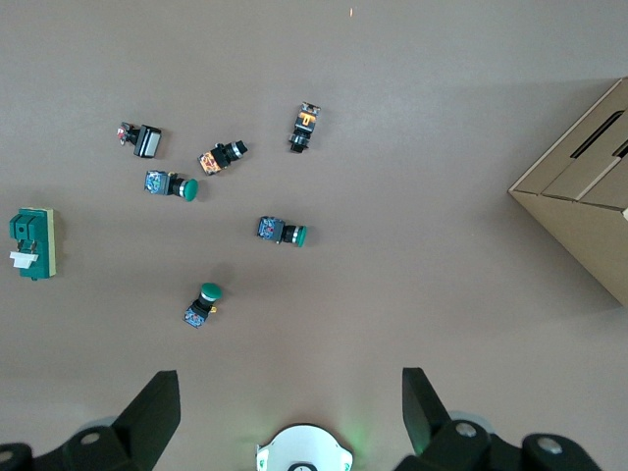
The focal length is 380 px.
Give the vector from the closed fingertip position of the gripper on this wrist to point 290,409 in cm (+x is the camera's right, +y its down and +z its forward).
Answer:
(-3.9, 27.6, 57.2)

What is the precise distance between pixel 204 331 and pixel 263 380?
0.481 feet

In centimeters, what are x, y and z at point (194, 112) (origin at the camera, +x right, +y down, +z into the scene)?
(-20.0, -20.5, 62.1)

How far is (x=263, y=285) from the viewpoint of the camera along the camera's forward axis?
683 millimetres

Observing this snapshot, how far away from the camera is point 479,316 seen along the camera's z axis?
690mm

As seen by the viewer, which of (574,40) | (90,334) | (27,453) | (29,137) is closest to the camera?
(27,453)

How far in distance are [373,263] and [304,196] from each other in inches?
6.63

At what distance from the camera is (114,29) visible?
596mm

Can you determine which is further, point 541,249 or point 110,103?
point 541,249

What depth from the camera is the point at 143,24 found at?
1.949 ft

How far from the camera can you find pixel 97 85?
2.014ft

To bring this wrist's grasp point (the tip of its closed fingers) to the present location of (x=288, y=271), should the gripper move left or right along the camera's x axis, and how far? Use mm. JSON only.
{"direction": "left", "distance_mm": 38}

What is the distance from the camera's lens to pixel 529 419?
2.401ft

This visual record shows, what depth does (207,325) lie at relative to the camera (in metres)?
0.701

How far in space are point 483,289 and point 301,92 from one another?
1.528 feet

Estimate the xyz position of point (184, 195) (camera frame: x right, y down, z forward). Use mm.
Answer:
(-215, -68, 620)

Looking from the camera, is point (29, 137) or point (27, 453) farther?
point (29, 137)

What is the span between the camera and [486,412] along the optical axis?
0.730 m

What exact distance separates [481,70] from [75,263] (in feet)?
2.525

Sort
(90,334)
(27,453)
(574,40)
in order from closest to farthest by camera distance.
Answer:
(27,453), (574,40), (90,334)

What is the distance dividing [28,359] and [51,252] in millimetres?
233

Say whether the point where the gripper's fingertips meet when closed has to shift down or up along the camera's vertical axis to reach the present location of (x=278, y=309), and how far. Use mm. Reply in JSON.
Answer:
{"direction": "down", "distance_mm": 72}

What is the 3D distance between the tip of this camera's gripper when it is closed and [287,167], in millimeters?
508

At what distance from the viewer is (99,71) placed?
609 millimetres

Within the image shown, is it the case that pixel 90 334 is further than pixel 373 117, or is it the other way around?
pixel 90 334

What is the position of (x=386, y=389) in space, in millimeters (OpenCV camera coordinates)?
(133, 291, 723)

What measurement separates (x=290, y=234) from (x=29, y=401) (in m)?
0.624
